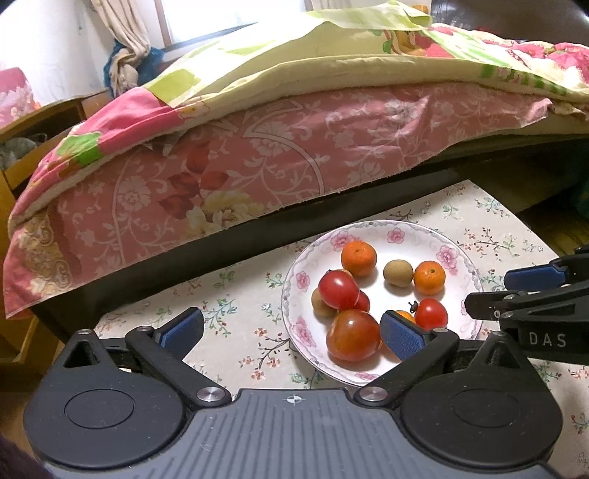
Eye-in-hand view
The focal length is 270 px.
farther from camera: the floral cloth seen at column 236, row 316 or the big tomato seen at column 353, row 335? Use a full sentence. Between the big tomato seen at column 353, row 335 and the floral cloth seen at column 236, row 316, the one that lies farther from the camera is the floral cloth.
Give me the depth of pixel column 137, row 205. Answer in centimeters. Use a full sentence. The camera sees pixel column 137, row 205 at a depth of 26.8 centimeters.
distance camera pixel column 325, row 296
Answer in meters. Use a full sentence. The z-distance from the camera to pixel column 325, row 296 is 0.215 meters.
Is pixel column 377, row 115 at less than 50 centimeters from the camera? Yep.
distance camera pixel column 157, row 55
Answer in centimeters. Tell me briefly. Pixel column 157, row 55 is at a depth of 183.8 centimeters.
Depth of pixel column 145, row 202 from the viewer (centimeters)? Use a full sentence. The z-distance from the camera to pixel column 145, row 202 is 26.9 centimeters.
